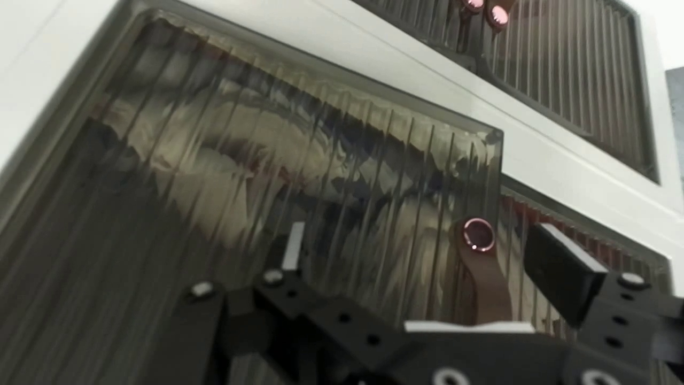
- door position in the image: column 368, row 138
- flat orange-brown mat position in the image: not in frame
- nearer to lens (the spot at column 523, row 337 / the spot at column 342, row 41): the spot at column 523, row 337
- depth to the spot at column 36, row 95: 16 cm
